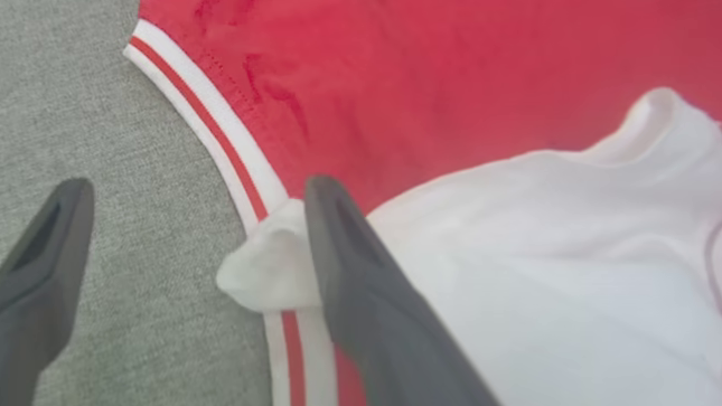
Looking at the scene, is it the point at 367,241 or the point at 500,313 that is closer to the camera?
the point at 367,241

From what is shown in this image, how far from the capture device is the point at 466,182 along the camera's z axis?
0.15 metres

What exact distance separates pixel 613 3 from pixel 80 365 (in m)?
0.22

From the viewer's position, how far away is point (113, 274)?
147 mm

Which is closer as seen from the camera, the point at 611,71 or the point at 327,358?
the point at 327,358

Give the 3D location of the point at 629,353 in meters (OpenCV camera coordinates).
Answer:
(0.055, 0.031, 0.135)

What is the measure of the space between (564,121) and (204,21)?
0.12 metres

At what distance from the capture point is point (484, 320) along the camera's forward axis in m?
0.14

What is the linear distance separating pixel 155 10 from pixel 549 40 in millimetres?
142

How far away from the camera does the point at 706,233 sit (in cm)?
16.1

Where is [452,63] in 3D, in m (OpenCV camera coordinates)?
(0.031, -0.049, 0.200)

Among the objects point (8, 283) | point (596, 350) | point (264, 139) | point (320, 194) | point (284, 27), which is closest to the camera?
point (8, 283)

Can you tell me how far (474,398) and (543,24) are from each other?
179mm

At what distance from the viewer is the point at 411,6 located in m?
0.21

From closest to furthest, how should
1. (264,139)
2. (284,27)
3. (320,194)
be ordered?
1. (320,194)
2. (264,139)
3. (284,27)

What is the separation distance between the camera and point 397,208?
0.15m

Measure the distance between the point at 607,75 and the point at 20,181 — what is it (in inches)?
7.83

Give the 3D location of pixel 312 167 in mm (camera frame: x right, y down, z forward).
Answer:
(-14, -11, 169)

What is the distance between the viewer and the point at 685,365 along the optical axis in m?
0.14

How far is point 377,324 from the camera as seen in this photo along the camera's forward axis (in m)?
0.08

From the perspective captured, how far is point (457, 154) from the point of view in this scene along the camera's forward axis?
0.595 ft

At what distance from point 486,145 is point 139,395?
12.6 cm

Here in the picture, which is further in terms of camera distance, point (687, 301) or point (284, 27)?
point (284, 27)
